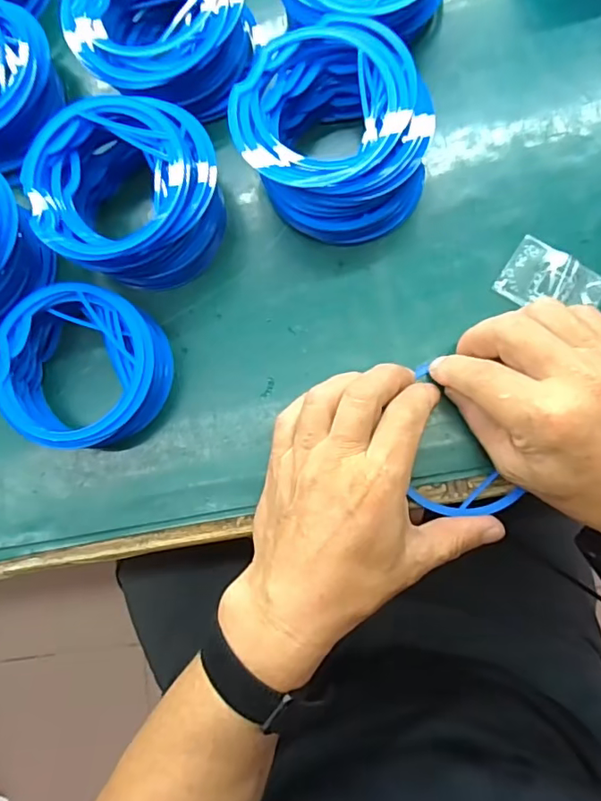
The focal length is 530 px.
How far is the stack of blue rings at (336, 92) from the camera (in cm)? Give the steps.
Edge pixels: (343, 17), (343, 245)
Physical span ≈ 13.8 cm
Span in pixels = 245 - 17 = 228 px
Depth = focal length × physical span / span in pixels = 530 × 13.8 / 228 = 32.1 cm
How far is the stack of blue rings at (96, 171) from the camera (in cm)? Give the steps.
Edge pixels: (23, 192), (220, 192)
Physical span ≈ 12.3 cm
Span in pixels = 220 - 23 = 197 px
Depth = focal length × physical span / span in pixels = 530 × 12.3 / 197 = 33.1 cm
